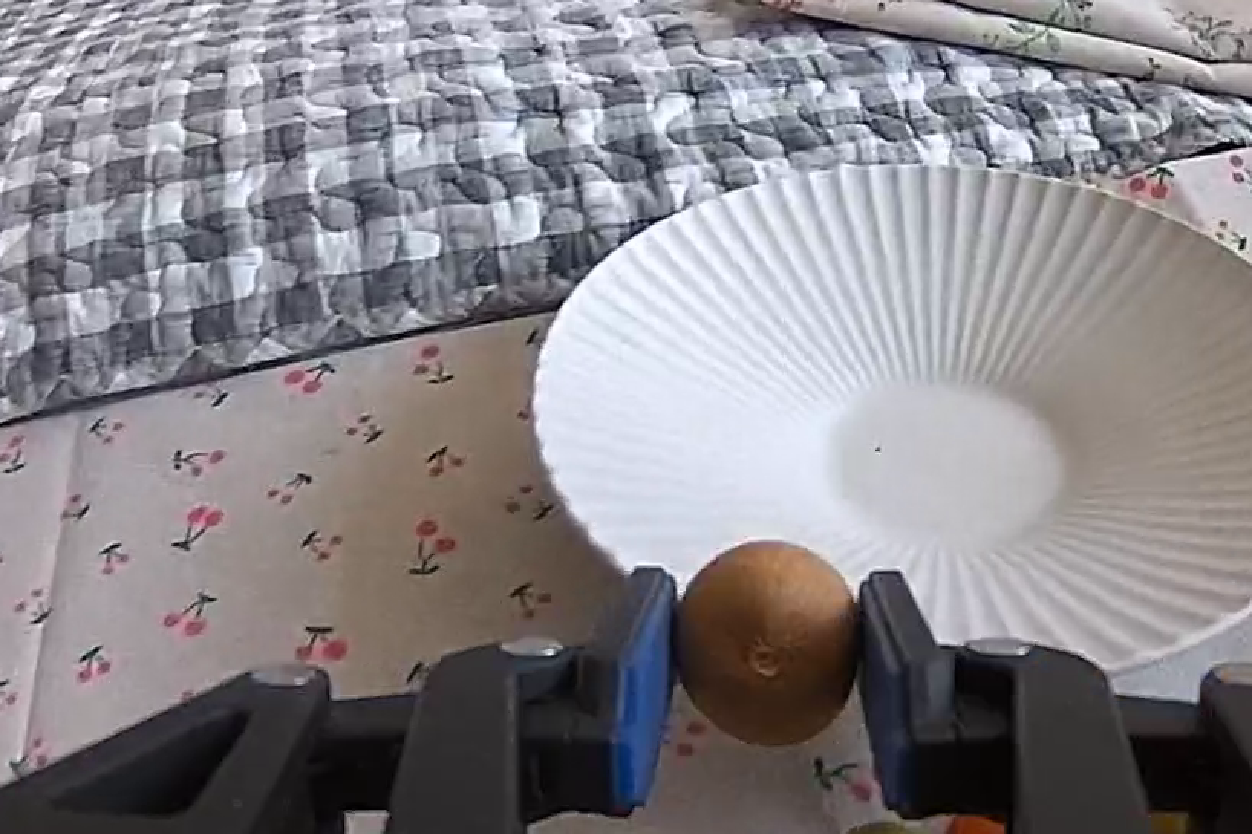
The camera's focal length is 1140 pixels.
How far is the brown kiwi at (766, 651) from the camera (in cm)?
14.3
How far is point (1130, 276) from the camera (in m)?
0.343
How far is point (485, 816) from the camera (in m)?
0.074
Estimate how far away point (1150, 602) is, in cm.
23.4
